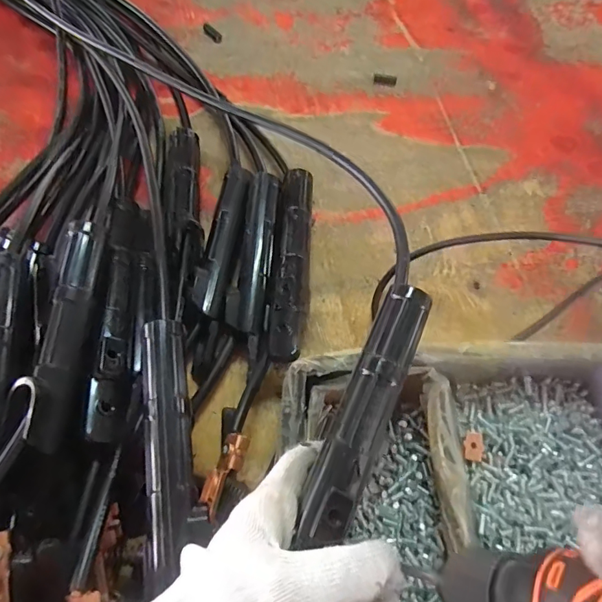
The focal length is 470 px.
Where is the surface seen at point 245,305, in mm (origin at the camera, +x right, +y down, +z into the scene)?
(-44, 3, 370)

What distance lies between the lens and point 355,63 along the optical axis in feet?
1.821

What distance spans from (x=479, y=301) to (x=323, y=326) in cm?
14.2

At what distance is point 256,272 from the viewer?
384 millimetres

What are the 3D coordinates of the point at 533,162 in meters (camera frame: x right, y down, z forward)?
(0.249, -0.148, 0.501)

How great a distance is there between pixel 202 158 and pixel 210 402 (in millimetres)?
249

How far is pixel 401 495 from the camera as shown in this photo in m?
0.319

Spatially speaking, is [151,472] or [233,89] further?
[233,89]

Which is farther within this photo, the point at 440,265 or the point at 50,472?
the point at 440,265

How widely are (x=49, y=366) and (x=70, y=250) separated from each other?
83 mm

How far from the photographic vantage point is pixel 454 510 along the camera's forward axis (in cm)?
29.2

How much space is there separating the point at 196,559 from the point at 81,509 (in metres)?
0.096

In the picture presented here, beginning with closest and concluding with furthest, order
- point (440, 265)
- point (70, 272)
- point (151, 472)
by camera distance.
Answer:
point (151, 472)
point (70, 272)
point (440, 265)

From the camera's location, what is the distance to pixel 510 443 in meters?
0.351

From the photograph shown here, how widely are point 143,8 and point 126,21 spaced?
3.5 centimetres

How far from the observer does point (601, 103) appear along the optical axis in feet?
1.801

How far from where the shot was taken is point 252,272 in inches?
15.06

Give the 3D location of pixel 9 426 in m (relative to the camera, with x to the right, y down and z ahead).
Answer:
(-0.165, 0.071, 0.266)

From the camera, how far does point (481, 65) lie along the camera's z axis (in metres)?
0.573

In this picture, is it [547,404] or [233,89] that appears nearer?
[547,404]

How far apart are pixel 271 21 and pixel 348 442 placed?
54.2 centimetres

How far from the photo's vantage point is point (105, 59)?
19.34 inches

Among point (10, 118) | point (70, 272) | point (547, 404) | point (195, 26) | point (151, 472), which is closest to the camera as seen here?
point (151, 472)
